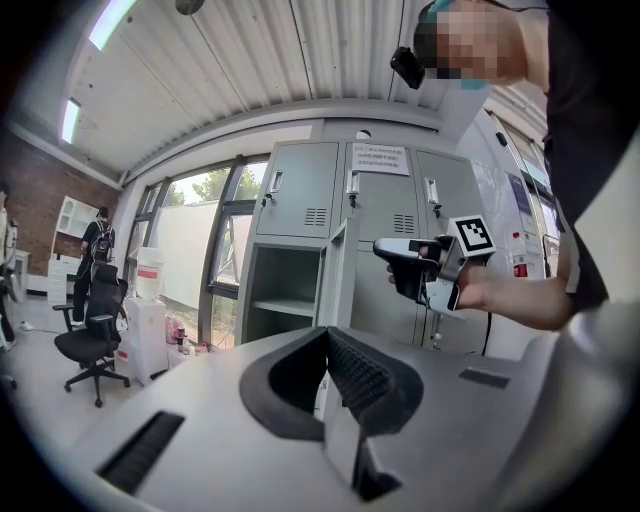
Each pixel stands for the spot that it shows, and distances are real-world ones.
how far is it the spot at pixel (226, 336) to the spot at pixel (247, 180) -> About 1653 mm apart.
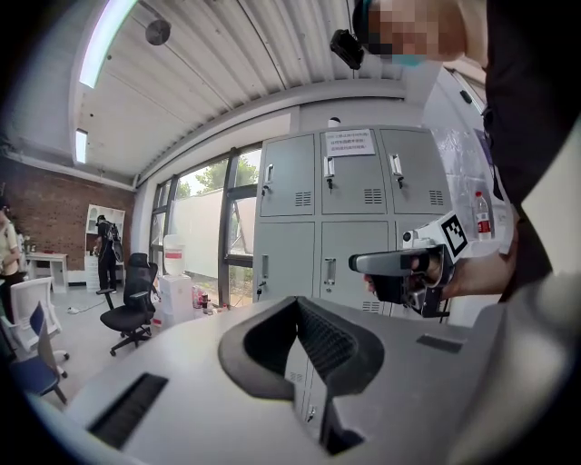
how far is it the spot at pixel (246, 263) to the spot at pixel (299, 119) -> About 1602 mm apart.
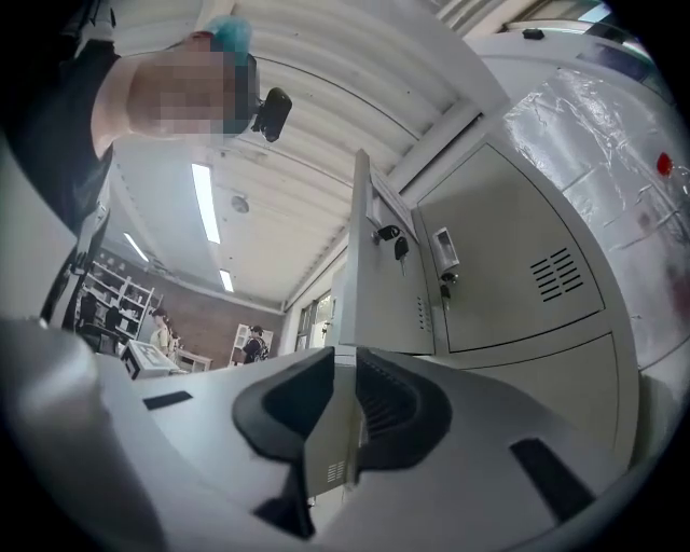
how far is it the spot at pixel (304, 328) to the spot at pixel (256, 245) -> About 2266 mm apart.
